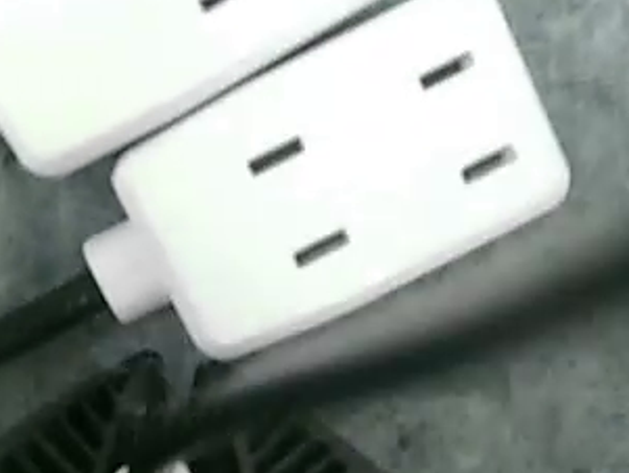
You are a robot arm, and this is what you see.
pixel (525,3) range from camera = 5.1 in
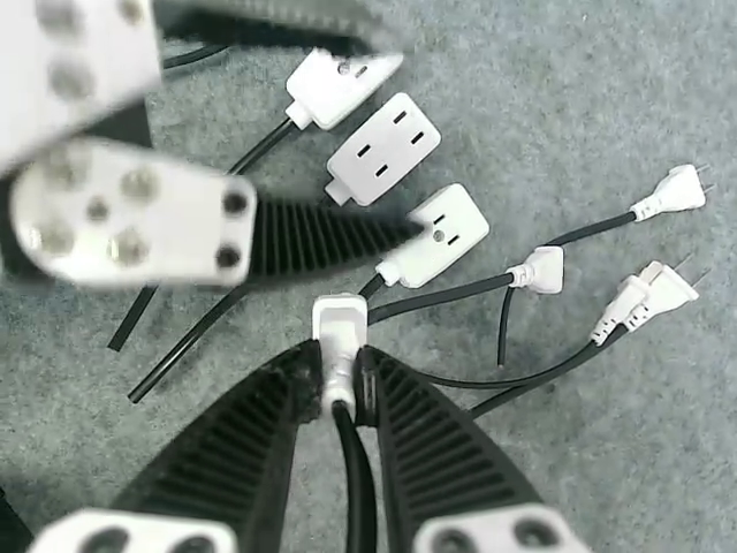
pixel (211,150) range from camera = 9.4 in
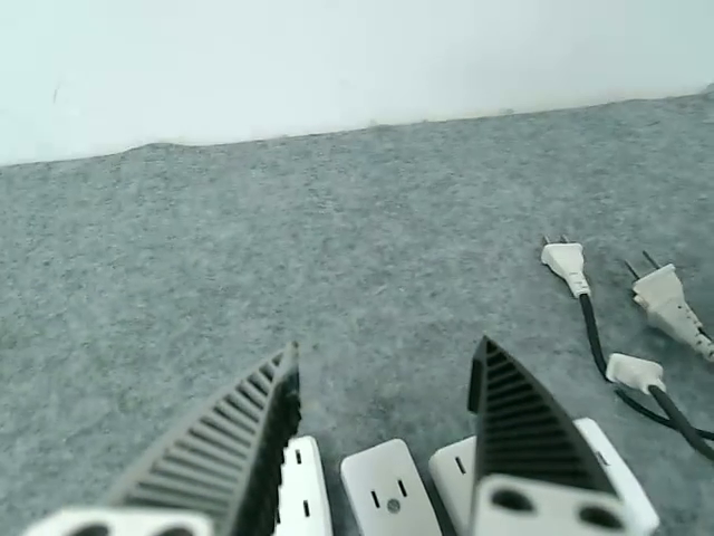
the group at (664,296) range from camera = 11.1 in
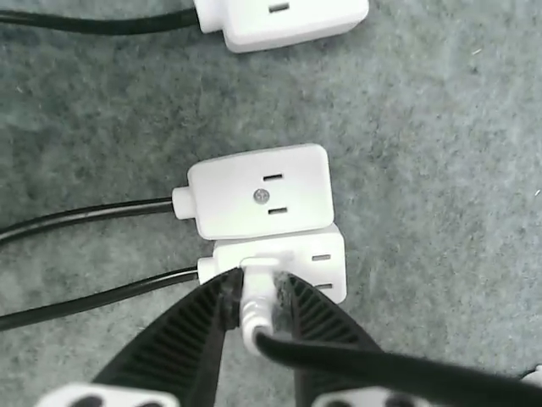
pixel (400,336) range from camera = 6.9 in
